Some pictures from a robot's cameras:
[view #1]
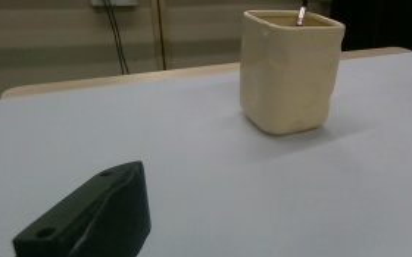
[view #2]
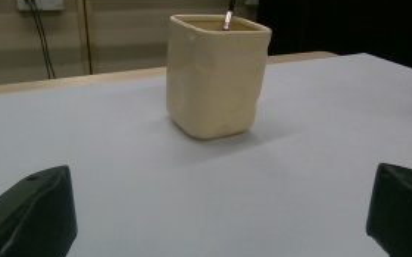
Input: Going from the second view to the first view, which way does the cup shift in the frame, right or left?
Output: right
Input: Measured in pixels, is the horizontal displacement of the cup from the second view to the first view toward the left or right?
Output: right
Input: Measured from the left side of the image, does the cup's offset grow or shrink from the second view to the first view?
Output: grow
